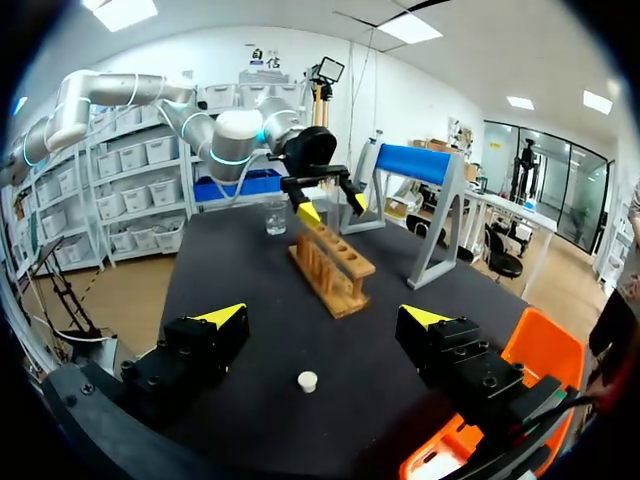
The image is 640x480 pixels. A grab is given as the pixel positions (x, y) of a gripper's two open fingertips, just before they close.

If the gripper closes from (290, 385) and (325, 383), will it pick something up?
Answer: Yes

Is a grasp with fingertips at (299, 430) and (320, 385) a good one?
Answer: No

